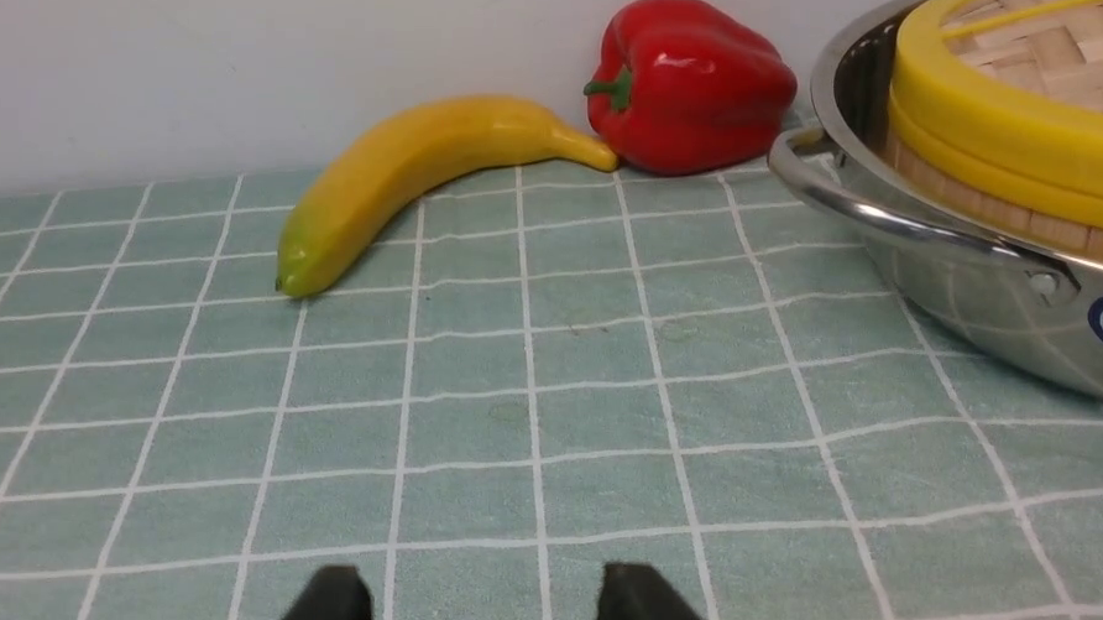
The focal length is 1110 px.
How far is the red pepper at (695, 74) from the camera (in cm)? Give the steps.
Real size ≈ 8.1 cm
Edge pixels: (654, 173), (721, 12)
Size in pixels = √((721 − 654)² + (173 − 12)²) = 174 px
Distance from the camera = focal length × real size / size in pixels = 1110 × 8.1 / 174 = 51.7 cm
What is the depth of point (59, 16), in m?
0.576
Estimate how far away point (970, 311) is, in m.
0.359
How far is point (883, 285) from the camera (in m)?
0.445
